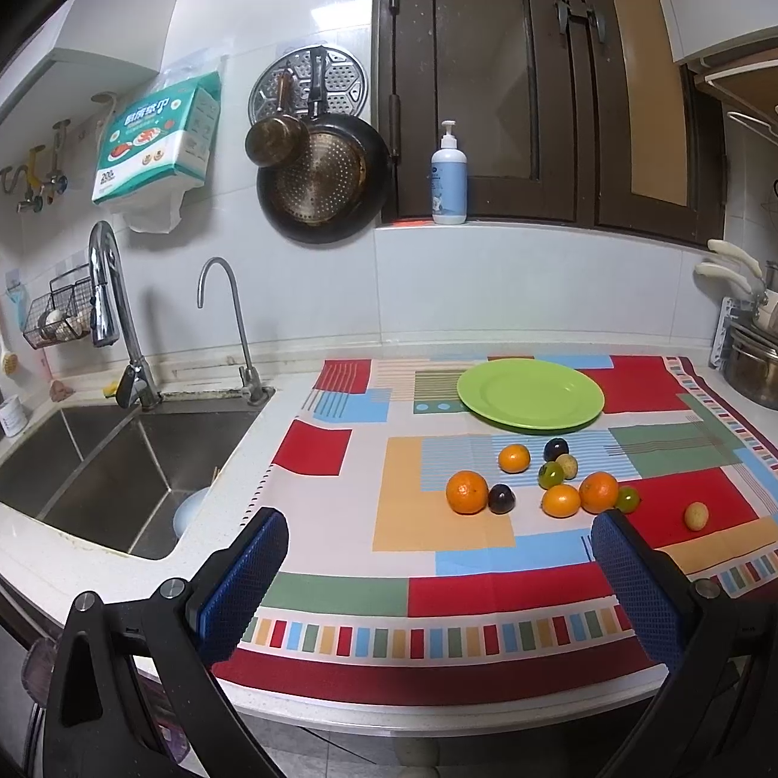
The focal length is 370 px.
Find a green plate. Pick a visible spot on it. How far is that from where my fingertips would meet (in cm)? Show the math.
Where the fingertips would meet: at (439, 501), depth ≈ 13.1 cm
Green plate: at (515, 392), depth ≈ 55.1 cm
Forward = object depth - fingertip depth = 55.1 - 13.1 = 42.0 cm
Right of the fingertips ≈ 11.6 cm
Down from the fingertips ≈ -5.5 cm
Total distance = sqrt(forward^2 + right^2 + down^2) = sqrt(42.0^2 + 11.6^2 + (-5.5)^2) = 43.9 cm
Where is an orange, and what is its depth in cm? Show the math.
Position in the image: (465, 490)
Opposite edges: (466, 470), (466, 514)
Size in pixels = 514 - 470 = 44 px
Actual size ≈ 4.1 cm
Depth = focal length * actual size / size in pixels = 370 * 4.1 / 44 = 34.5 cm
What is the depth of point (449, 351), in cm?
64.5
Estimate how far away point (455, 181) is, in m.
0.520
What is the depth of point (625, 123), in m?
0.494
